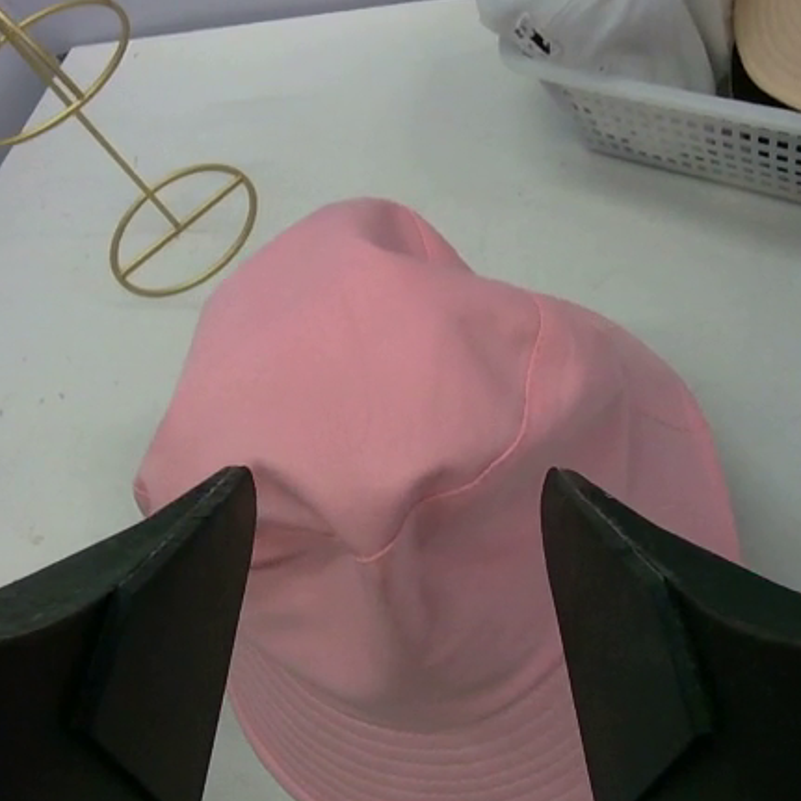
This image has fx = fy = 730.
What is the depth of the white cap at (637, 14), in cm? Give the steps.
Real size ≈ 14.3 cm
Edge pixels: (480, 14), (729, 14)
Apparent size = 729 − 480 = 249 px
Depth = focal length × real size ÷ apparent size = 730 × 14.3 ÷ 249 = 41.9 cm
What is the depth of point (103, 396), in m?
0.581
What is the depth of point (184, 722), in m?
0.106
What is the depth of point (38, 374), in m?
0.617
